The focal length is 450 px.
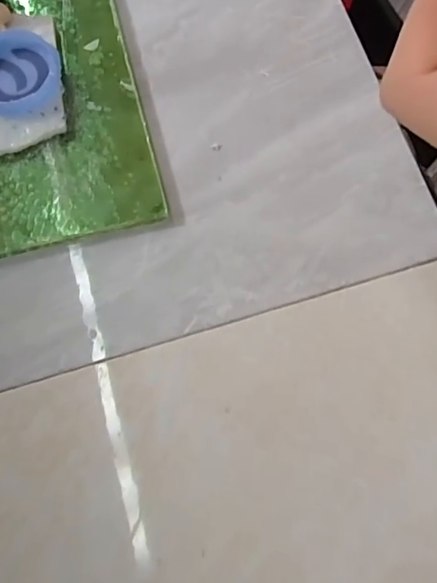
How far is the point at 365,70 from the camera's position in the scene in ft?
0.453

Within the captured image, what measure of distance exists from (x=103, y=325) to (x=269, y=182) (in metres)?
0.063

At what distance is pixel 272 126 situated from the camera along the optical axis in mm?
134

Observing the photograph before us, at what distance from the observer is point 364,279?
0.437ft

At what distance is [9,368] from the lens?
0.123 m

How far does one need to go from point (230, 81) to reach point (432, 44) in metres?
0.064

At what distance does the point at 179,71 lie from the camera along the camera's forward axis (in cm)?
13.3

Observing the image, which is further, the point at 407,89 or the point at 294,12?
the point at 294,12

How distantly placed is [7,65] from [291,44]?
0.299 ft

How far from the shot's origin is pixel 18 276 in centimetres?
12.5

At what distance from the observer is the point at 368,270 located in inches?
5.27

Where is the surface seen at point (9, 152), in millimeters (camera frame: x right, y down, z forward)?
(-60, -40, 121)

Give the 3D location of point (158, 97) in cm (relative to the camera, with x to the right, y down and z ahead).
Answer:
(-1.9, -6.1, 13.1)

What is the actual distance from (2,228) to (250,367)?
78mm

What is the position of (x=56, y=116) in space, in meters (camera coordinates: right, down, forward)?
(-0.047, -0.051, 0.121)

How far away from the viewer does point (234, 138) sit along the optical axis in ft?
0.436

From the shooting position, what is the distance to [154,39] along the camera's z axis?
133 millimetres

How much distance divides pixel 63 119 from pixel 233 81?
0.179ft

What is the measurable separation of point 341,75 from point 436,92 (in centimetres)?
5.7

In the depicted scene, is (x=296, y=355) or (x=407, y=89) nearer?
(x=407, y=89)
